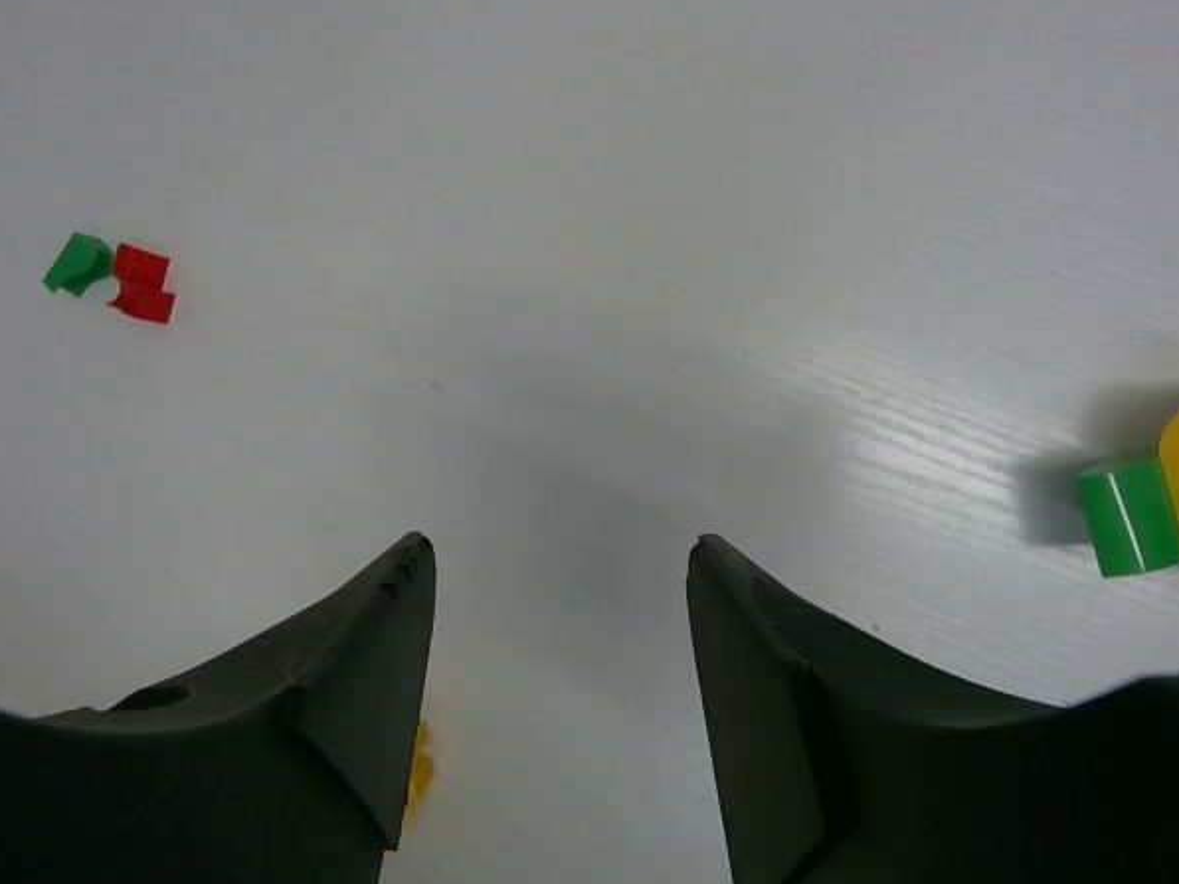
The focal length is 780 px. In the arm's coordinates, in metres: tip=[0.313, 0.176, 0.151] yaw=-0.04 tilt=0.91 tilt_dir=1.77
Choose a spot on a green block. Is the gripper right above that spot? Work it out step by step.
Green block: at (1124, 495)
Where the gripper would land: (686, 503)
Gap right in the image: about 0.138 m
Gap up in the image: about 0.006 m
Image right, in the arm's axes = (cos(yaw), sin(yaw)) = (cos(-0.04), sin(-0.04)) = (0.999, -0.040)
Image up, in the arm's axes = (-sin(yaw), cos(yaw)) = (0.040, 0.999)
Move = gap right * image right + gap up * image up = 0.138 * (0.999, -0.040) + 0.006 * (0.040, 0.999) = (0.138, 0.000) m
New position = tip + move = (0.313, 0.176) + (0.138, 0.000) = (0.451, 0.176) m
Length of the move = sqrt(0.138^2 + 0.000^2) = 0.138 m
Lined up (within 0.02 m)? 0.138 >= 0.02, so no
